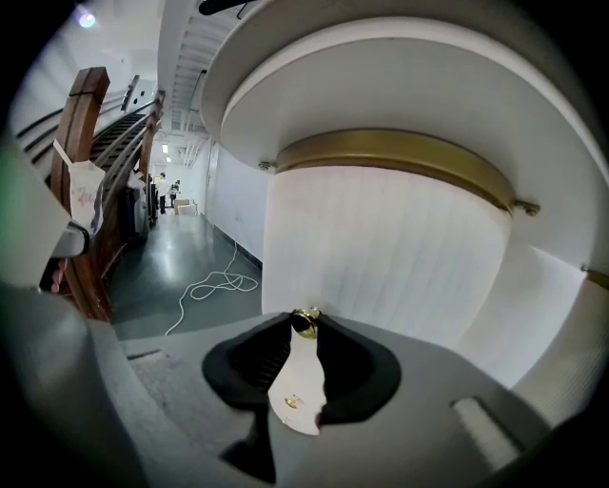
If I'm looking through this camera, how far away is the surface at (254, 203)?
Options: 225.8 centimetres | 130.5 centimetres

130.5 centimetres

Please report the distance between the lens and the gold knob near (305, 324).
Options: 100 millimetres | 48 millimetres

100 millimetres

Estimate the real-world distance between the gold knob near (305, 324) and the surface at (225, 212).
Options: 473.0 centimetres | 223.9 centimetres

223.9 centimetres

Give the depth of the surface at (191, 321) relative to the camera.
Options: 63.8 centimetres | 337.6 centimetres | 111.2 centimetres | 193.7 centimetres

63.8 centimetres

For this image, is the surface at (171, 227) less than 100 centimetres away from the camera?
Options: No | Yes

No

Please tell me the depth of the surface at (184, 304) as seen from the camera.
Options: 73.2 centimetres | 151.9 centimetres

73.2 centimetres

